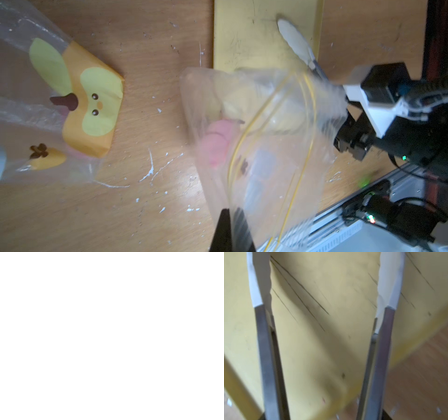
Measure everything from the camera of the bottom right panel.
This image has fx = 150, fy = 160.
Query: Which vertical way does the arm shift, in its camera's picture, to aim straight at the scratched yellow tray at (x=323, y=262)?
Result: Looks like up.
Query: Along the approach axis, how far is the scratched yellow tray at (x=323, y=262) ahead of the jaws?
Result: 9.1 cm.
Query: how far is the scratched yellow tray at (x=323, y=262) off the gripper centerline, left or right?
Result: For the scratched yellow tray at (x=323, y=262): 0.2 cm right.
